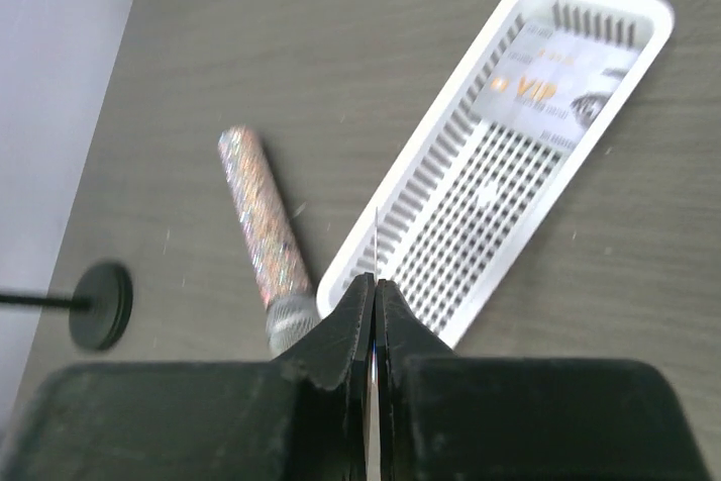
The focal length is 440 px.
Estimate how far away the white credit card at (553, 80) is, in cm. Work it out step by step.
Real span ~ 7.1 cm
Edges: (522, 133), (581, 36)
Span in pixels = sqrt((581 - 522)**2 + (133 - 36)**2) = 114 px
Distance from the camera = focal length * real span / span in pixels = 440 * 7.1 / 114 = 27.4 cm
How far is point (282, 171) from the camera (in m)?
0.419
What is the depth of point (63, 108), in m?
0.631
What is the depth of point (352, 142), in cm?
38.2
